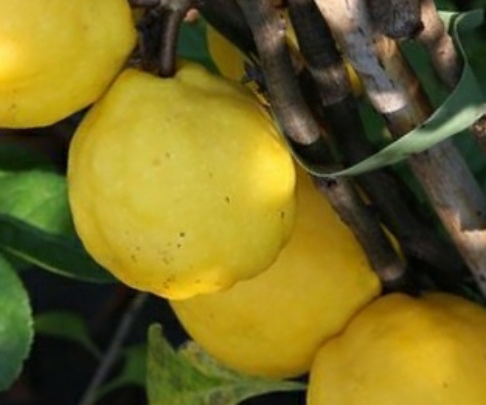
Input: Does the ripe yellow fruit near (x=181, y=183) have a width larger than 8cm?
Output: Nope.
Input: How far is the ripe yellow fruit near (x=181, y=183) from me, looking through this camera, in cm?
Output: 46.0cm.
